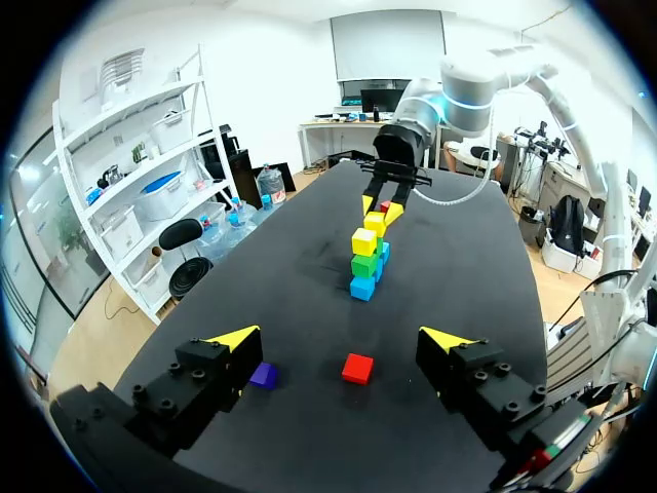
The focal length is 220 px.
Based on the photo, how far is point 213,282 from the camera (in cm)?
40.2

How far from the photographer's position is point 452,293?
33.0 cm

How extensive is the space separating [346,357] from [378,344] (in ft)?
0.159

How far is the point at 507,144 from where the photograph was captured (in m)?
1.886

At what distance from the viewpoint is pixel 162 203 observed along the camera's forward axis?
1018 mm

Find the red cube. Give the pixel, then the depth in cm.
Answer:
(357,368), 23.0 cm

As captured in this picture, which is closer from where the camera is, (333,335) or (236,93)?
(333,335)

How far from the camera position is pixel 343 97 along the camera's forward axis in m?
2.955

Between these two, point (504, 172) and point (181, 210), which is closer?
point (181, 210)

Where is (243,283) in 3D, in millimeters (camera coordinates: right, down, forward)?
(-187, 65, 394)

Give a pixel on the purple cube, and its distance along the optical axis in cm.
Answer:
[264,374], 22.8 cm

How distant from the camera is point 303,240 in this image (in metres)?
0.483

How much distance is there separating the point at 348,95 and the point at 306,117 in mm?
929

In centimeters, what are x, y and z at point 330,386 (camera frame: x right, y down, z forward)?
(-1.1, 17.5, 23.9)

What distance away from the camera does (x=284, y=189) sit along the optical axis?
2.302 m

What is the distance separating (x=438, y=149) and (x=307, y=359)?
2.765 m

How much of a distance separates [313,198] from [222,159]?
1.229 metres

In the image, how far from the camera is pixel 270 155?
2477mm

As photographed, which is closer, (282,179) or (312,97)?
(282,179)
